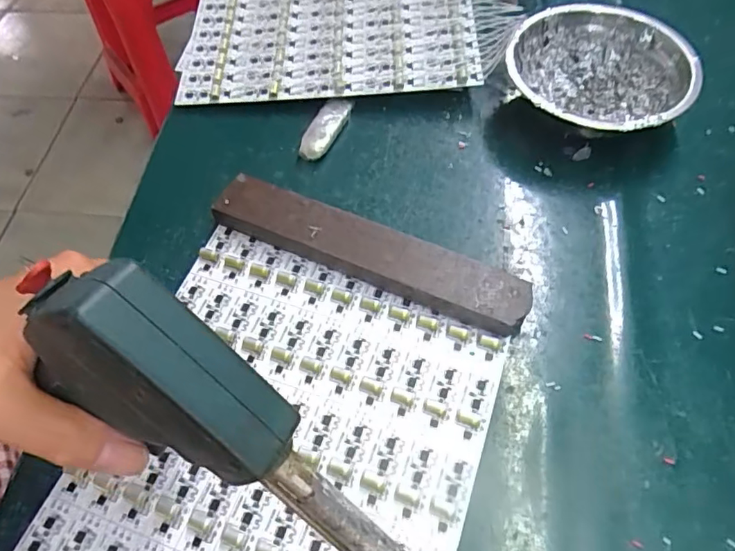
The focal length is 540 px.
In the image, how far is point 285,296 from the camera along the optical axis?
326 mm

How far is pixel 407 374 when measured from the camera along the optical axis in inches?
11.69

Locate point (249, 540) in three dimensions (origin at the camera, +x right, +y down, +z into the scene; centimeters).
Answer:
(-5.6, 12.6, 25.6)

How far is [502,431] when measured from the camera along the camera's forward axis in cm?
28.0

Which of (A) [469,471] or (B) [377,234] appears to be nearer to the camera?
(A) [469,471]

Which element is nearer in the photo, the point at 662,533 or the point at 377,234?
the point at 662,533

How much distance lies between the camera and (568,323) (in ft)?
1.017

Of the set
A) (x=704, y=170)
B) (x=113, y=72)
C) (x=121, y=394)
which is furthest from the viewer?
(x=113, y=72)

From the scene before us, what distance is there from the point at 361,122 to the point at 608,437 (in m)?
0.267

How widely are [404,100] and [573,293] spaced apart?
188mm

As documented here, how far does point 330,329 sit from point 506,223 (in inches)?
5.21

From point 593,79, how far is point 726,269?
0.167 meters

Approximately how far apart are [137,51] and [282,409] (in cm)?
144.6

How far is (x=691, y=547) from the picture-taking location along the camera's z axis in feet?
0.824

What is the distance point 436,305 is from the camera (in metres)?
0.308

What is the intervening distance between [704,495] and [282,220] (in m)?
0.271

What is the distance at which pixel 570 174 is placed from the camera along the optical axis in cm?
36.3

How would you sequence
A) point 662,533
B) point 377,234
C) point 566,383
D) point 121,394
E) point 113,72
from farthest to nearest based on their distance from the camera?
point 113,72, point 377,234, point 566,383, point 662,533, point 121,394

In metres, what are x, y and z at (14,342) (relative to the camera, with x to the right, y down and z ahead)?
(-0.125, 0.024, 0.191)

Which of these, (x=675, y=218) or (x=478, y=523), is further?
(x=675, y=218)

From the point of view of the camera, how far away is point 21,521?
264 millimetres

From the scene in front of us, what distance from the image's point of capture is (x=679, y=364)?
294 millimetres

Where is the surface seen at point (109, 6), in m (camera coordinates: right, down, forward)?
(-0.608, -0.635, 1.270)
